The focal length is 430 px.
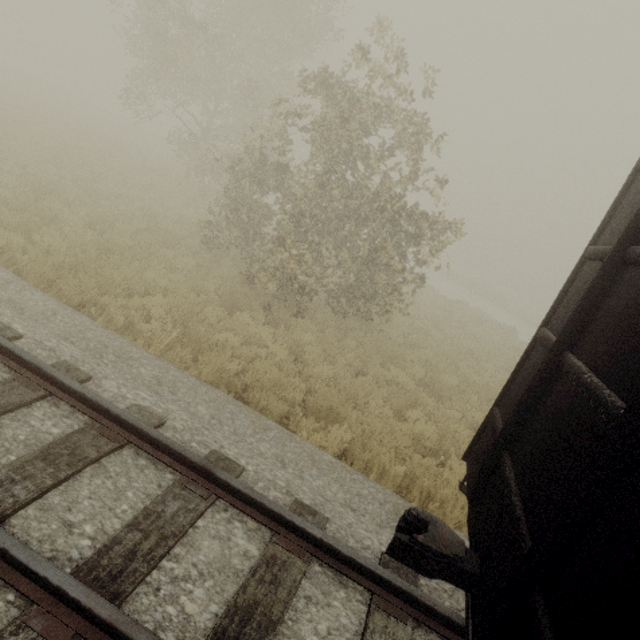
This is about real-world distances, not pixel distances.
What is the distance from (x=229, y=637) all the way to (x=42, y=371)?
3199 millimetres

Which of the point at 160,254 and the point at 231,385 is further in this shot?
the point at 160,254

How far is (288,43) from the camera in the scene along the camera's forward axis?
21.1 m

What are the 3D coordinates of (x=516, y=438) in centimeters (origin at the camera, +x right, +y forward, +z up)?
(157, 334, -95)

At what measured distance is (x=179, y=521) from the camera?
3.81 m

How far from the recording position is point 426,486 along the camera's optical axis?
19.6 ft

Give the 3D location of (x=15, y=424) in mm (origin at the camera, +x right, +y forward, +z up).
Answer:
(-2782, 4173, -954)

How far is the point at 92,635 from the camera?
9.16 ft

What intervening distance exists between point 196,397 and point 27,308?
2741mm

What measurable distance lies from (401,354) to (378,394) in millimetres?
4275

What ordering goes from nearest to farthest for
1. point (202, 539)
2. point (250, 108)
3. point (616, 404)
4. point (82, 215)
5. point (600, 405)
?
point (616, 404) < point (600, 405) < point (202, 539) < point (82, 215) < point (250, 108)

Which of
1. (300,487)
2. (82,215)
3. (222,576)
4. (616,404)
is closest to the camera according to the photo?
(616,404)

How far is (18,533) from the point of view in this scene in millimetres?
3276

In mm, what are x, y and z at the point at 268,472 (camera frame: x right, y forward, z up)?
(-568, 4925, -1713)

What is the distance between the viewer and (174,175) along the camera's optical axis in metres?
24.9

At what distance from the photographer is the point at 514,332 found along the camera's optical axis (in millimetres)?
26118

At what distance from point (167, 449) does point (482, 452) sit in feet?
10.0

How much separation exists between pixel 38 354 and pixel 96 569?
297 centimetres

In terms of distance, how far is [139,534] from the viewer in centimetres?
356

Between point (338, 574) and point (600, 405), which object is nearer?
point (600, 405)

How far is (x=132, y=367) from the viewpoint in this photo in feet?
19.7
